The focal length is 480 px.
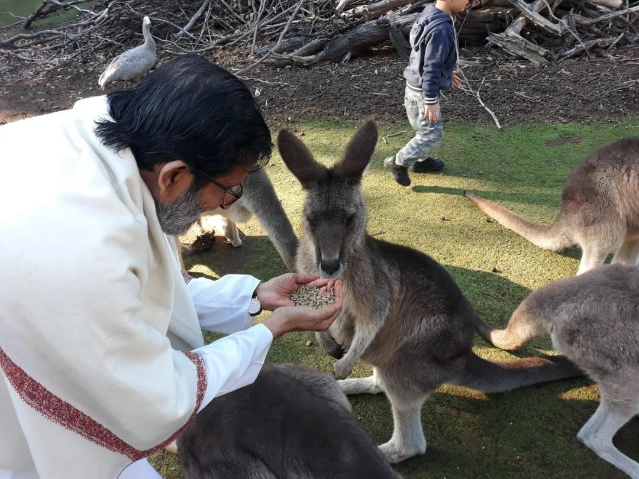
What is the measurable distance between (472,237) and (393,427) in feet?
5.85

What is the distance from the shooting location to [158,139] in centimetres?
122

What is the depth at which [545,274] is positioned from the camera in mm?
3324

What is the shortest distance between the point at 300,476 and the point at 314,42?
6.24m

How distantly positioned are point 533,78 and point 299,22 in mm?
3416

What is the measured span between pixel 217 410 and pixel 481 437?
1.33m

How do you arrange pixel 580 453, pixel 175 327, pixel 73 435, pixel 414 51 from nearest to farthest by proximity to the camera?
pixel 73 435 < pixel 175 327 < pixel 580 453 < pixel 414 51

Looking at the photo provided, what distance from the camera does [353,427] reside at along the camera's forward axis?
65.4 inches

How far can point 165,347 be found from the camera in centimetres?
126

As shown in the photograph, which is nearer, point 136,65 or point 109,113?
point 109,113

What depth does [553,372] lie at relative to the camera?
239cm

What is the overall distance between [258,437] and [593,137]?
467 cm

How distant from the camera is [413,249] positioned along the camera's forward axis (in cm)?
247

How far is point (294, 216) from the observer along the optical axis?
12.9ft

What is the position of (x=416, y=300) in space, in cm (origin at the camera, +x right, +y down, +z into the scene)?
(47, 30, 230)

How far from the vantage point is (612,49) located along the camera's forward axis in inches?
249

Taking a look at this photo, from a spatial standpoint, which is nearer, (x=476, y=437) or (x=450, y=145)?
(x=476, y=437)

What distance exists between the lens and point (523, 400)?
2465 millimetres

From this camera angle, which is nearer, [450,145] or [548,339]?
[548,339]

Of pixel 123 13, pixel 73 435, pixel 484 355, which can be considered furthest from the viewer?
pixel 123 13

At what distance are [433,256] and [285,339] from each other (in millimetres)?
1310

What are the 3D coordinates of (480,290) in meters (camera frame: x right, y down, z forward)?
(1.08, 0.34, 3.19)

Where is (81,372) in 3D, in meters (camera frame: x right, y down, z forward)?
(-0.54, 0.30, 1.08)
